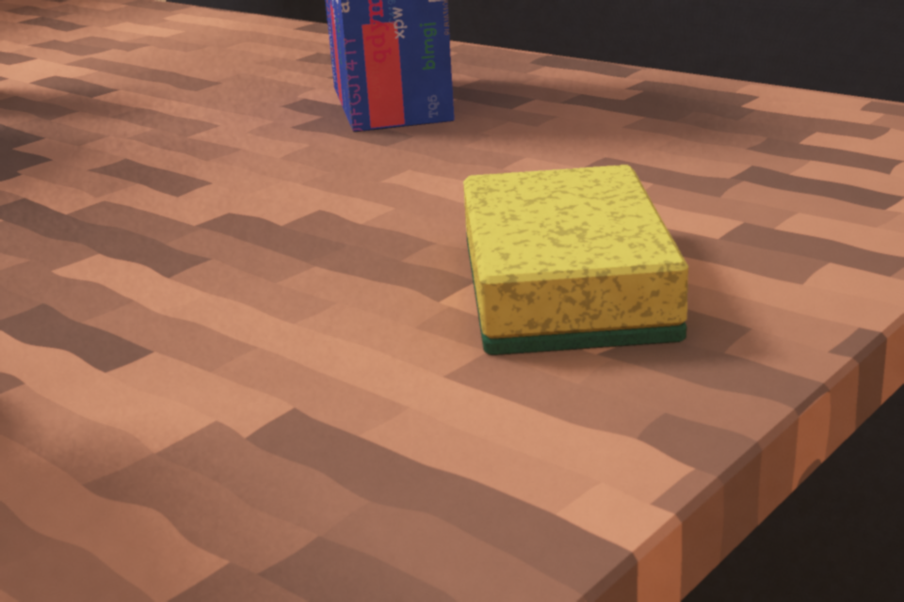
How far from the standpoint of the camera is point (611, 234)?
0.43 meters

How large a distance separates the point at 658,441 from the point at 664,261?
0.07 metres

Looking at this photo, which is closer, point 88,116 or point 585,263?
point 585,263

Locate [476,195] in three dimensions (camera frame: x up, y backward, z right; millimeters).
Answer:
(41, -478, 10)

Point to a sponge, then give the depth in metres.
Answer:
[572,261], 0.413 metres

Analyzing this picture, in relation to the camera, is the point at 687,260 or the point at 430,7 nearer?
the point at 687,260

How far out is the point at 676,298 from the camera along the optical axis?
411mm

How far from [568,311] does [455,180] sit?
18.7 centimetres

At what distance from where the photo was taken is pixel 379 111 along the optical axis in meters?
0.66

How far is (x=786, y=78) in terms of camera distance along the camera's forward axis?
904mm

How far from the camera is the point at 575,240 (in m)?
0.43

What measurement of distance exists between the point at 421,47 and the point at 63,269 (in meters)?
0.23

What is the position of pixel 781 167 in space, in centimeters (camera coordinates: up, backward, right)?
(6.2, -57.3, 15.2)

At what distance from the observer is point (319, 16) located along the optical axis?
47.35 inches

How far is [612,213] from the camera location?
17.80 inches

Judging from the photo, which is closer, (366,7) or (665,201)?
(665,201)

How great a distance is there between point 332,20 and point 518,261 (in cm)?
32.6

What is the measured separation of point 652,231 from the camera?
0.43 m
